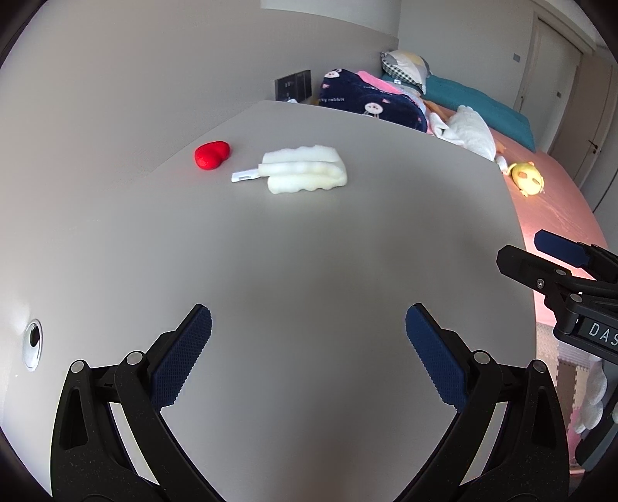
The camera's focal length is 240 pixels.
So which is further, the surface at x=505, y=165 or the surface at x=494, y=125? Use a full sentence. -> Looking at the surface at x=505, y=165 and the surface at x=494, y=125, the one further back is the surface at x=494, y=125.
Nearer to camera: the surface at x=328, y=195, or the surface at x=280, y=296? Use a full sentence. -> When the surface at x=328, y=195 and the surface at x=280, y=296 are compared by distance to the camera, the closer is the surface at x=280, y=296.
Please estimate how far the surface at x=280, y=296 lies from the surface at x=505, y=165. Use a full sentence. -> Measured in 3D, the distance from the surface at x=280, y=296 to the surface at x=505, y=165 is 49.3in.
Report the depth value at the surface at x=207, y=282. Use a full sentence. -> The distance between the lens and the surface at x=207, y=282 is 6.8in.
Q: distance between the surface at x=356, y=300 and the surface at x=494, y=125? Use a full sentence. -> The surface at x=494, y=125 lies at a distance from the surface at x=356, y=300 of about 78.7in.
